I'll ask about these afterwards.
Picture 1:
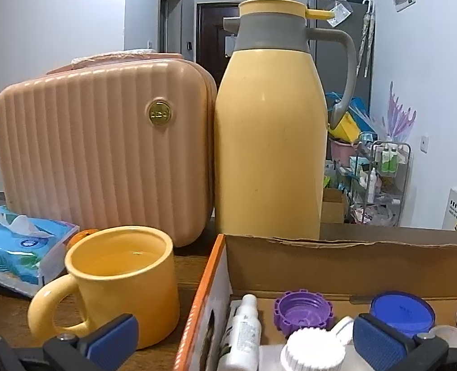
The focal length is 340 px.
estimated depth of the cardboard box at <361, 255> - 1 foot
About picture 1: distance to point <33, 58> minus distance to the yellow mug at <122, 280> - 7 feet
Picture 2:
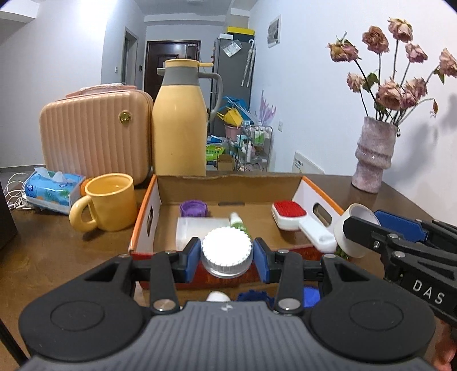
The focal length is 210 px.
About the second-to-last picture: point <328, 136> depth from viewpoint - 9 feet
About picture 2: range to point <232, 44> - 8 feet
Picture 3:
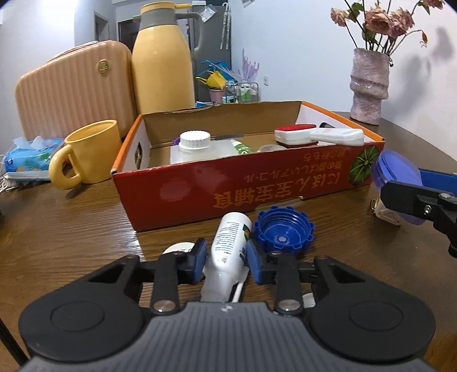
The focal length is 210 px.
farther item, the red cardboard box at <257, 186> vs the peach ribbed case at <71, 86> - The peach ribbed case
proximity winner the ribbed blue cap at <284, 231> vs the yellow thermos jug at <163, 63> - The ribbed blue cap
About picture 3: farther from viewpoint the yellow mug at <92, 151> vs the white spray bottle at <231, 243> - The yellow mug
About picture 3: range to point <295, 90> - 4 feet
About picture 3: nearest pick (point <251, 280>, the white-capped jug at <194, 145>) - Point <251, 280>
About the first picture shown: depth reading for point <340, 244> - 1 foot
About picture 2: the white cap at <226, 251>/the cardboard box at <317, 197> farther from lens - The cardboard box
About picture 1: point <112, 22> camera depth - 8 feet
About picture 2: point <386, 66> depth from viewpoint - 2 feet
